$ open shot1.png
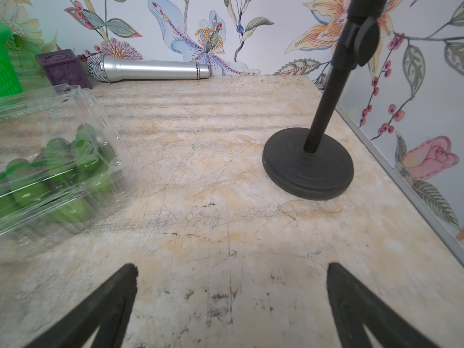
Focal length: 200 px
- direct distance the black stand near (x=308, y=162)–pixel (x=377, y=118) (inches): 9
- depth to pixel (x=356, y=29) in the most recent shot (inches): 6
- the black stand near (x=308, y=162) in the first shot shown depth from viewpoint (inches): 10
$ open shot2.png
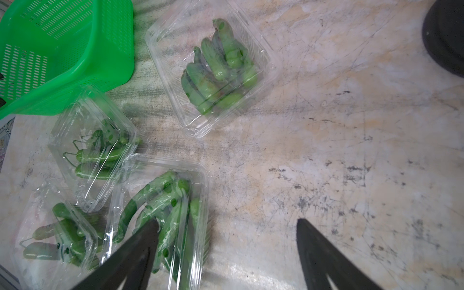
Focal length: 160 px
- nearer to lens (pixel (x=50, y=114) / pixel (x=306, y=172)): pixel (x=306, y=172)
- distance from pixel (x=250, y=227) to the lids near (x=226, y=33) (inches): 10
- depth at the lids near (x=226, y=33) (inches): 9
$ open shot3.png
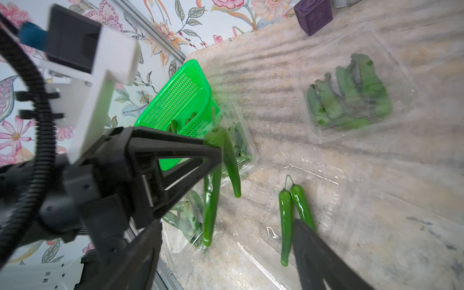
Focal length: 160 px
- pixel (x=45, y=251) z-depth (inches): 23
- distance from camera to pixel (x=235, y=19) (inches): 21
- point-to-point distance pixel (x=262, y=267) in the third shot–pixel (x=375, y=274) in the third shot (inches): 6
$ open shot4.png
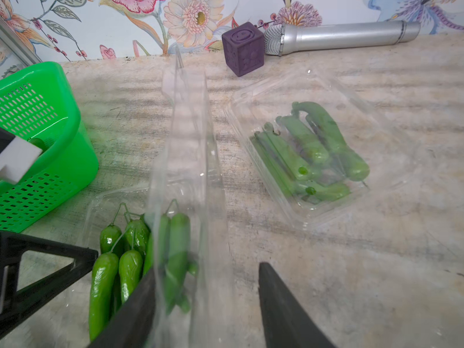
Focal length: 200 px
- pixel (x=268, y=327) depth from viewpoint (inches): 3
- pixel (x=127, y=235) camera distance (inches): 8
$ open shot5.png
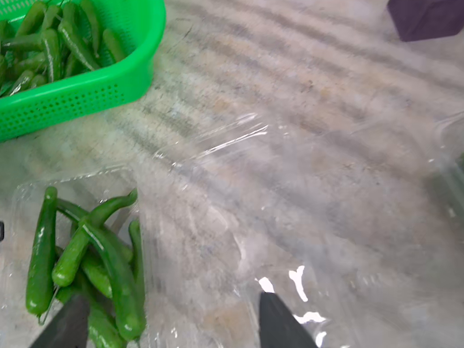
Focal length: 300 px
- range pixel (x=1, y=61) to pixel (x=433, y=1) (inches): 19
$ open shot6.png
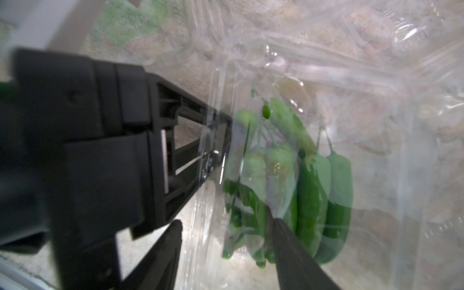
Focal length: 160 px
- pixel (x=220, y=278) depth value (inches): 6
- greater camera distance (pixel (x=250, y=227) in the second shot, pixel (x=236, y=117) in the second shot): pixel (x=236, y=117) in the second shot
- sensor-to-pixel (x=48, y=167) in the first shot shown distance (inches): 8
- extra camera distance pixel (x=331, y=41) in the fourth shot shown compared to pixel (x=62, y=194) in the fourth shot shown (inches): 4
